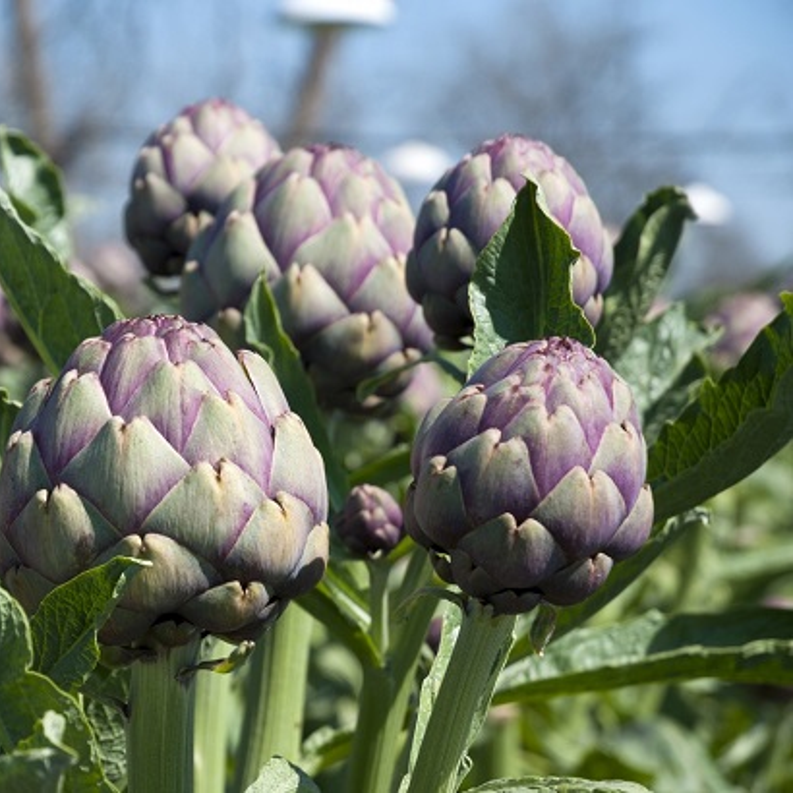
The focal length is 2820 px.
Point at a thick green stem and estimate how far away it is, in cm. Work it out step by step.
Position in the image: (277, 695)
Opposite edges: (246, 786), (294, 604)
Apparent size = √((294 − 246)² + (786 − 604)²) = 188 px
Real size ≈ 6.8 cm
Depth = focal length × real size / apparent size = 2820 × 6.8 / 188 = 102.0 cm
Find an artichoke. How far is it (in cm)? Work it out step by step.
Position in the image: (163, 486)
Opposite edges: (16, 420), (325, 559)
Apparent size = √((325 − 16)² + (559 − 420)²) = 339 px
Real size ≈ 9.6 cm
Depth = focal length × real size / apparent size = 2820 × 9.6 / 339 = 79.9 cm
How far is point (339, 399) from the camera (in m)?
1.043
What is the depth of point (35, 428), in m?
0.812
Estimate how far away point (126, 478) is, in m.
0.790
